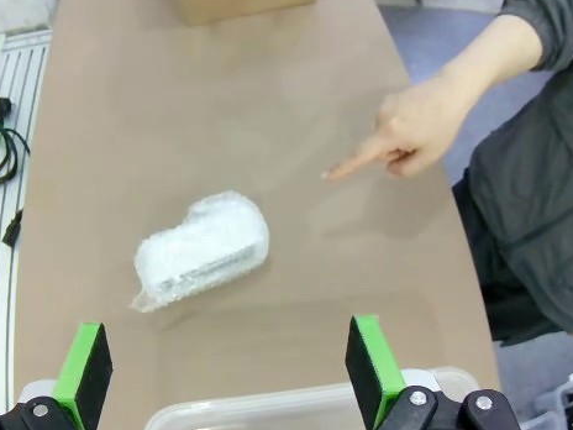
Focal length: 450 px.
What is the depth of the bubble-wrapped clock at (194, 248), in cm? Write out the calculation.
True size ≈ 14.9 cm
Edges: (136, 271), (265, 221)
Size in pixels = √((265 − 136)² + (271 − 221)²) = 138 px
Depth = focal length × true size / size in pixels = 450 × 14.9 / 138 = 48.6 cm
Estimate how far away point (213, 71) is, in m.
0.683
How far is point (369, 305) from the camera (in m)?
0.514
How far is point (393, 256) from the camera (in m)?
0.540
